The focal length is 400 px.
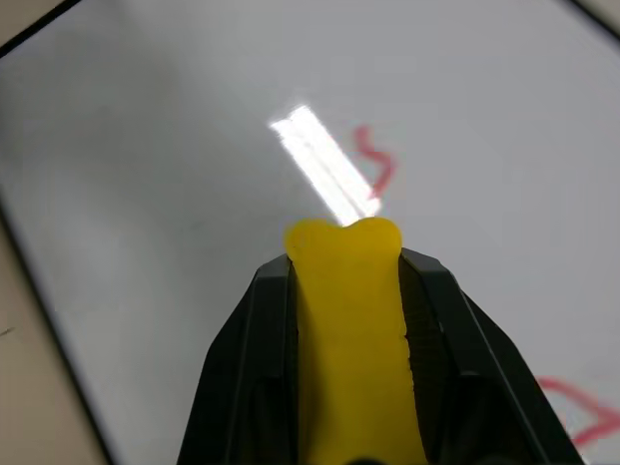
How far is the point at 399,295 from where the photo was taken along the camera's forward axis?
8.9cm

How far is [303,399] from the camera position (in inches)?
3.17

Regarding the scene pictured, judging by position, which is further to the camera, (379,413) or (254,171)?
(254,171)

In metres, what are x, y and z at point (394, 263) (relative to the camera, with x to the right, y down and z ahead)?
(0.020, 0.007, 0.092)

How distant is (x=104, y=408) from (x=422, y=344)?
0.431 ft

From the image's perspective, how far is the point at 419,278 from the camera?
0.263ft

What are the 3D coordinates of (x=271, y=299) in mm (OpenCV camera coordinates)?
(-8, 13, 77)

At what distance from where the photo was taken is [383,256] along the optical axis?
0.093 meters

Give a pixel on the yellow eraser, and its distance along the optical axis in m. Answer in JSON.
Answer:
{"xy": [349, 332], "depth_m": 0.084}

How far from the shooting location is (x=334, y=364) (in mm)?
81

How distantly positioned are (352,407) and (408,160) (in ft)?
0.358

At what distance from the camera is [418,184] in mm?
158

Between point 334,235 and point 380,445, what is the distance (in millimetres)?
45

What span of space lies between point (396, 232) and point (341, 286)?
19 mm

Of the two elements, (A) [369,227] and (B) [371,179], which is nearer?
(A) [369,227]

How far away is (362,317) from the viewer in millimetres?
86

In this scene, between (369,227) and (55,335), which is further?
(55,335)

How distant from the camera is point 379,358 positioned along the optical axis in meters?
0.081
